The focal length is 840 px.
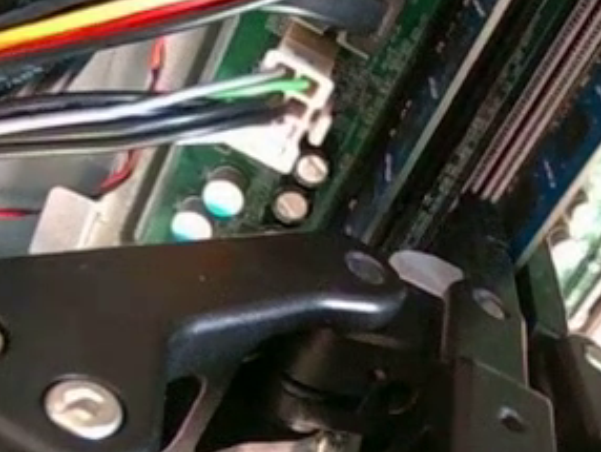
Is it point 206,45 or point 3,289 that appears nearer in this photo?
point 3,289

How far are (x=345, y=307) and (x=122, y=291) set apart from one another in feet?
0.10

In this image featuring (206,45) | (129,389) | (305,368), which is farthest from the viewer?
(206,45)

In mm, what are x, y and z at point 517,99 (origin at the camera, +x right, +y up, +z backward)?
(41, 24, -154)

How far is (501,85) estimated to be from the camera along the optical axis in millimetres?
154

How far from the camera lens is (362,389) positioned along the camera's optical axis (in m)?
0.11

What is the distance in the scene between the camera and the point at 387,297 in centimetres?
11.6

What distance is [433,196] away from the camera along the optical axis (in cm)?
16.4

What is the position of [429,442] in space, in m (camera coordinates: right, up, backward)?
(0.015, -0.025, -0.094)

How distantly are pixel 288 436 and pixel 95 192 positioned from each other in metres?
0.09

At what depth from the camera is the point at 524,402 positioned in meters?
0.10

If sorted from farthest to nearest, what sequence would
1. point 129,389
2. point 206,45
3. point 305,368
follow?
point 206,45 → point 305,368 → point 129,389

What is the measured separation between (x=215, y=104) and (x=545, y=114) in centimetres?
6.3

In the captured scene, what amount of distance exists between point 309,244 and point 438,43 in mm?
51

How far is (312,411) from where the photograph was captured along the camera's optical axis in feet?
0.37

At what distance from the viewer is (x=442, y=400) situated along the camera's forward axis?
9.8 centimetres

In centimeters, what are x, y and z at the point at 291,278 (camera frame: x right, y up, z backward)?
(-0.1, -0.7, -10.9)

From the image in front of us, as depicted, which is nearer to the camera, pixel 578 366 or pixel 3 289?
pixel 3 289

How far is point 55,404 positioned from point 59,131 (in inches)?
2.10

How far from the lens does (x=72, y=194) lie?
0.18 meters

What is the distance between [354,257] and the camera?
0.398ft

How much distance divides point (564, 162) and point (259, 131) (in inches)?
2.18

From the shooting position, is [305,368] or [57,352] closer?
[57,352]
